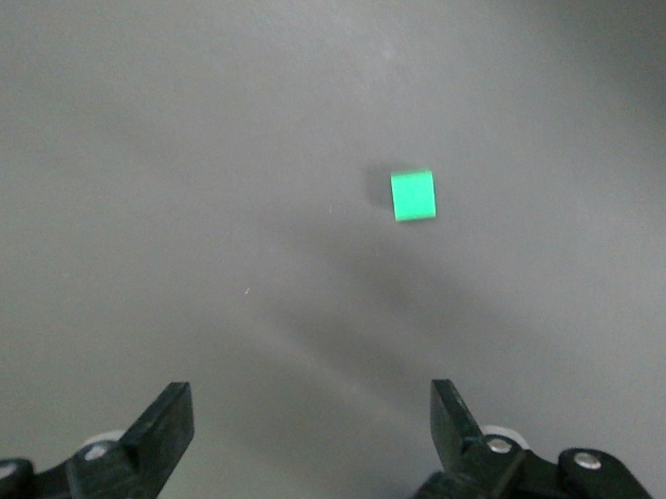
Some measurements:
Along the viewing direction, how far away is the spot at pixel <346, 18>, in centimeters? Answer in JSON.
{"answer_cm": 35.0}

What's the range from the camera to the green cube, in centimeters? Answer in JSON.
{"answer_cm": 37.1}

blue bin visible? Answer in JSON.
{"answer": false}

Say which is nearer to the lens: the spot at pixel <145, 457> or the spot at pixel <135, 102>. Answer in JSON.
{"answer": "spot at pixel <145, 457>"}

